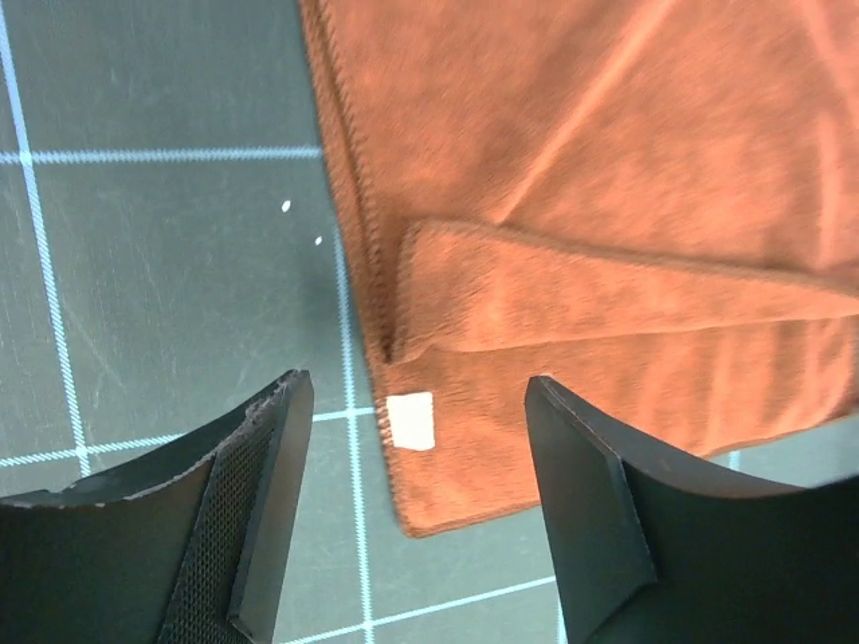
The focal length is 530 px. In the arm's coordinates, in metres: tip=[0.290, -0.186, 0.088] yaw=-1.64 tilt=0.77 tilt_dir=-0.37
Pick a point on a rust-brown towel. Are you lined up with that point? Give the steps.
Rust-brown towel: pixel (595, 193)
Going straight down, the gripper lands at: (371, 342)
Error right in the image ≈ 0.101 m
Error up in the image ≈ 0.063 m
Image right, in the arm's axes = (cos(yaw), sin(yaw)) = (cos(-1.64), sin(-1.64)) = (-0.069, -0.998)
Image up, in the arm's axes = (-sin(yaw), cos(yaw)) = (0.998, -0.069)
Move = error right · image right + error up · image up = 0.101 · (-0.069, -0.998) + 0.063 · (0.998, -0.069) = (0.056, -0.105) m
New position = tip + move = (0.290, -0.186) + (0.056, -0.105) = (0.346, -0.291) m
Distance to move = √(0.056² + (-0.105)²) = 0.119 m
Lined up (within 0.02 m)? 0.119 ≥ 0.02, so no
